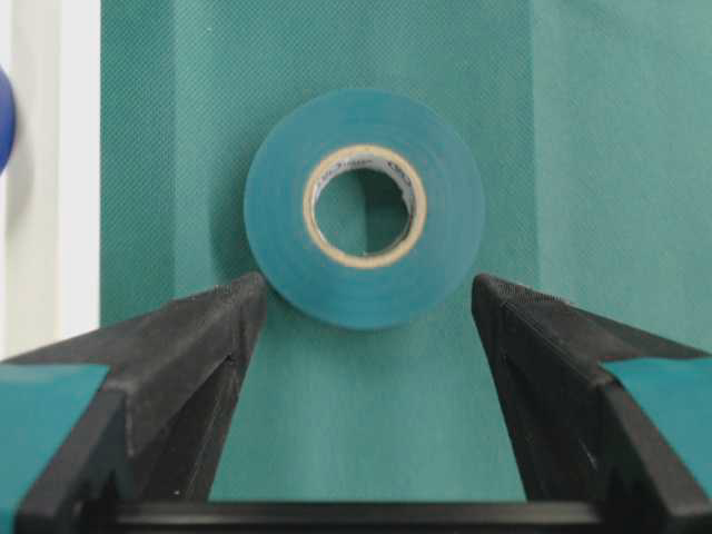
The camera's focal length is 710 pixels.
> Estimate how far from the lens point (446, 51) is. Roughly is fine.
Approximately 236 mm
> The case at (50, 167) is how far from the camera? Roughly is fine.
Approximately 224 mm
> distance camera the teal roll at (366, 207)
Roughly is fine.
Approximately 230 mm
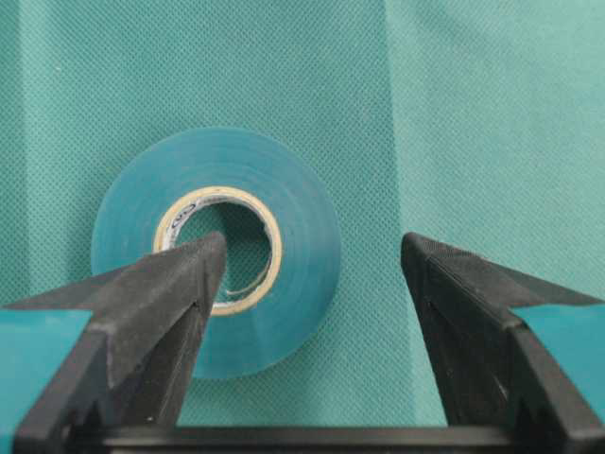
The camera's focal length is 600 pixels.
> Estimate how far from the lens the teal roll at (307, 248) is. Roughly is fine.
Approximately 175 mm
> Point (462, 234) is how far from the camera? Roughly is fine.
Approximately 193 mm
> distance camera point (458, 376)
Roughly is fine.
Approximately 129 mm
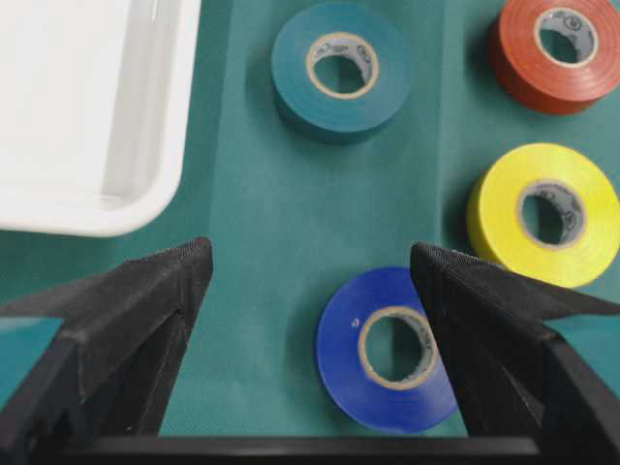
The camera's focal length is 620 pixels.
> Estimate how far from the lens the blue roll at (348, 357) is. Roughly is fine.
Approximately 276 mm
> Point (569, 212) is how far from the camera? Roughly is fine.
Approximately 314 mm
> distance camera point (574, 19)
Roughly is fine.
Approximately 336 mm
